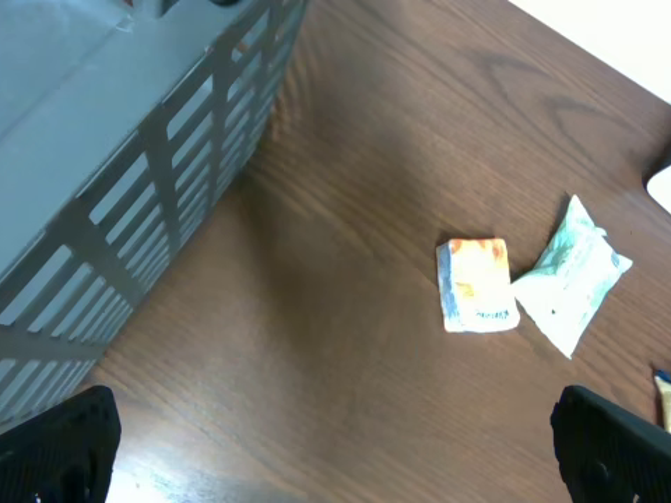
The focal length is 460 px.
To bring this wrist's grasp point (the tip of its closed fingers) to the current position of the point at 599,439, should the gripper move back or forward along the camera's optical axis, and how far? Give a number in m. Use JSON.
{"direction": "back", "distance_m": 0.017}

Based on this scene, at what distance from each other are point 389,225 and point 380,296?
0.063m

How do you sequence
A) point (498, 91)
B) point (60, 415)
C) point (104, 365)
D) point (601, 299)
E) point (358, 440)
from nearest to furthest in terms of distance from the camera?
1. point (60, 415)
2. point (104, 365)
3. point (358, 440)
4. point (601, 299)
5. point (498, 91)

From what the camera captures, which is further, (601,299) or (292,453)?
(601,299)

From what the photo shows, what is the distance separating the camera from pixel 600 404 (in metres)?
0.080

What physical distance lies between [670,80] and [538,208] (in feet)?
0.773

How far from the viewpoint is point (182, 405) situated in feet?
1.043

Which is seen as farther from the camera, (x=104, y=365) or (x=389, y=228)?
(x=389, y=228)

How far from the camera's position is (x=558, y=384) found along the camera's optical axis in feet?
1.261

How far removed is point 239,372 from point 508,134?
33.7cm

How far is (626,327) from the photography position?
41.6 centimetres

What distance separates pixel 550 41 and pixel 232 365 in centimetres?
47.5

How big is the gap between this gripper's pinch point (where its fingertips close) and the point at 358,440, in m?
0.265

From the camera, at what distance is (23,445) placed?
6.9 centimetres

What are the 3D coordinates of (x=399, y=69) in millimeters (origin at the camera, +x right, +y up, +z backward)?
(62, 178, -444)

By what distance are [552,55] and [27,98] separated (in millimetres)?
505

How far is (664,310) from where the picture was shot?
43.0cm

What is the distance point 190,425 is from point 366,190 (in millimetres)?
232

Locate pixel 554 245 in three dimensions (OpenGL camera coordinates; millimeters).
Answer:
(193, 6, -401)

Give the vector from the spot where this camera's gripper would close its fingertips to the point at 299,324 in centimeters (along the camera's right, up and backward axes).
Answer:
(-2.6, -2.3, -25.7)

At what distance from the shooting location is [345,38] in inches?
17.34

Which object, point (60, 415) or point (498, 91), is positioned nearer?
point (60, 415)

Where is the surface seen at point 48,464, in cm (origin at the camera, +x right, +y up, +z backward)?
(-4.8, -3.5, -7.4)

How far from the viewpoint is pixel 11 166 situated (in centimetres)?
8.2

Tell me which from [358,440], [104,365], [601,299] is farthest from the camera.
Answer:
[601,299]

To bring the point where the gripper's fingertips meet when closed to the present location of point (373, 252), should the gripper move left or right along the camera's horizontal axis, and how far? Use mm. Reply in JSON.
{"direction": "right", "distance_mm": 34}

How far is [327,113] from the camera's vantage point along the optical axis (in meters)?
0.411
